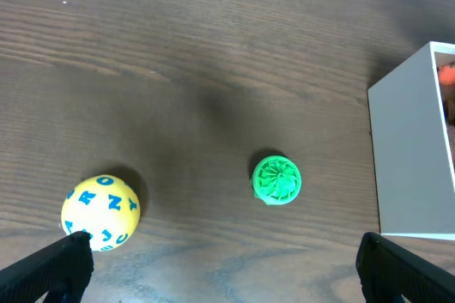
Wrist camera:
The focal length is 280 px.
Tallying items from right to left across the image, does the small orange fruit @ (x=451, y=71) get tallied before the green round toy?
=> Yes.
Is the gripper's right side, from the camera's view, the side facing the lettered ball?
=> No.
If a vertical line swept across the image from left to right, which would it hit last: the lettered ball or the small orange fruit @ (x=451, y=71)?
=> The small orange fruit.
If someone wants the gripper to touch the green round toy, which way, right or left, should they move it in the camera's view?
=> Right.
